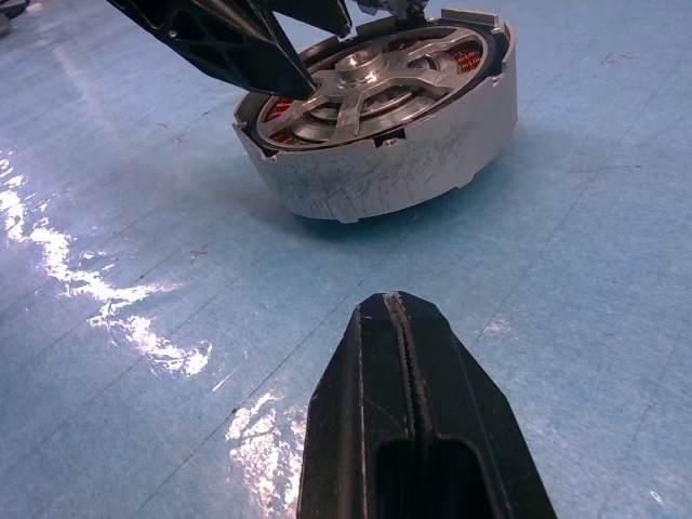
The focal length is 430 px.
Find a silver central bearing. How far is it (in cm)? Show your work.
Pixel: (409, 110)
Opposite edges: (257, 168), (514, 65)
Span in pixels = √((514 − 257)² + (168 − 65)²) = 277 px
True span ≈ 8.4 cm
Distance = focal length × true span ÷ span in pixels = 430 × 8.4 ÷ 277 = 13.0 cm
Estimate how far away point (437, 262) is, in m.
0.129
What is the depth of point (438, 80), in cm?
13.1
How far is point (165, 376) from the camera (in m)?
0.120
